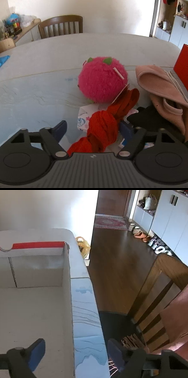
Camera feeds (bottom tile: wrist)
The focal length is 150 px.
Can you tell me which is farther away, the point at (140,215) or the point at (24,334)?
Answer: The point at (140,215).
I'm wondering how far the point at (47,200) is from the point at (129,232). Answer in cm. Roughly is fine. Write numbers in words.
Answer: One hundred seventy-two centimetres.
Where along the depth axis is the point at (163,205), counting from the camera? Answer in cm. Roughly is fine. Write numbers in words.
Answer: One hundred eighty-six centimetres.
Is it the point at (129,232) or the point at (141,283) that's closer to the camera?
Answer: The point at (141,283).
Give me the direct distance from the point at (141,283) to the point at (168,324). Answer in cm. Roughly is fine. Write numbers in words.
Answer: One hundred ten centimetres.
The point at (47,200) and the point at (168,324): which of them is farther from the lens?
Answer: The point at (47,200).
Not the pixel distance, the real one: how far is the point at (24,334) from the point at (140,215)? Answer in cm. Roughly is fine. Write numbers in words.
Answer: Two hundred seventy-seven centimetres.
